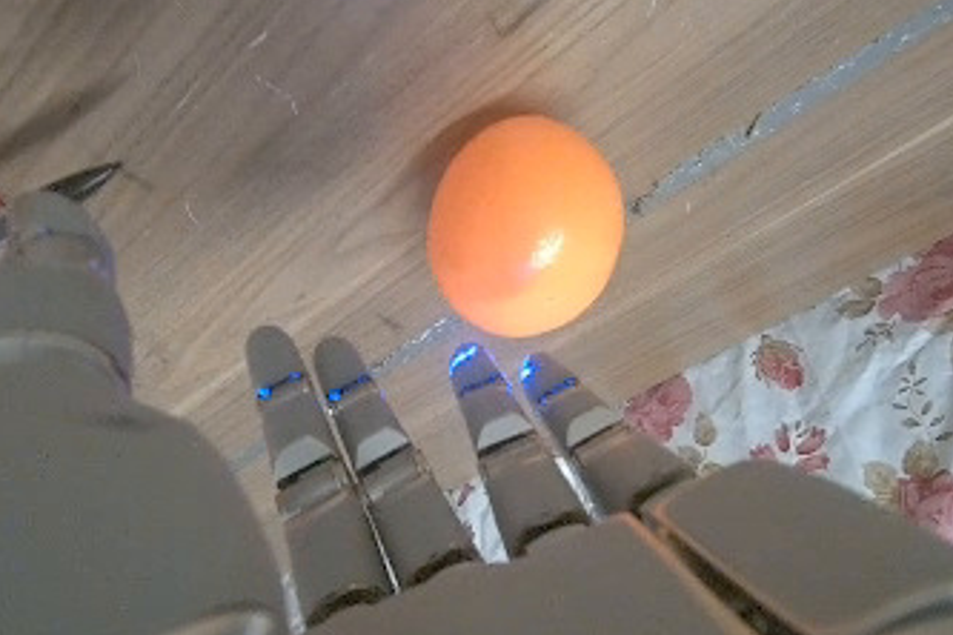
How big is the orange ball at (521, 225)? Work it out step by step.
Actual size ~ 7.0 cm
Opposite edges: (454, 158), (593, 297)
Size in pixels = sqrt((593 - 454)**2 + (297 - 158)**2) = 197 px
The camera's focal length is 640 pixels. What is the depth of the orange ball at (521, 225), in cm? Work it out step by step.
Depth = focal length * actual size / size in pixels = 640 * 7.0 / 197 = 22.7 cm
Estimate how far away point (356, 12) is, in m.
0.20
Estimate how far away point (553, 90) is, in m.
0.25
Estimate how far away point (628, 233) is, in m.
0.34
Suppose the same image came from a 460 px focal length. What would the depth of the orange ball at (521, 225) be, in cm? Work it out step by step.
Depth = focal length * actual size / size in pixels = 460 * 7.0 / 197 = 16.3 cm
